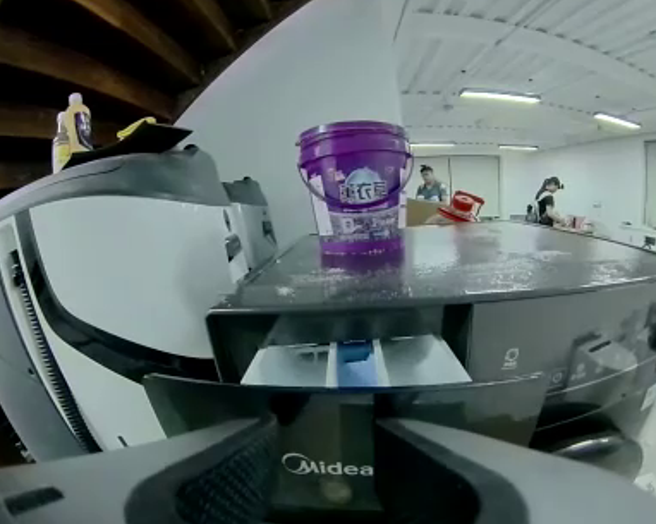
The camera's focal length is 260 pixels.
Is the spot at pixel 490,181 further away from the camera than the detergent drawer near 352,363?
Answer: Yes
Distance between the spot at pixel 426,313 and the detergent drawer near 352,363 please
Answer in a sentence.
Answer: The straight-line distance between the spot at pixel 426,313 and the detergent drawer near 352,363 is 69 mm.
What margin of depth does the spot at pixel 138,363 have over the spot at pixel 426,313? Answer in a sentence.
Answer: The difference in camera distance, the spot at pixel 138,363 minus the spot at pixel 426,313, is 180 mm.
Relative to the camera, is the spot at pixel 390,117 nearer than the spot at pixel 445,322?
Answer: No
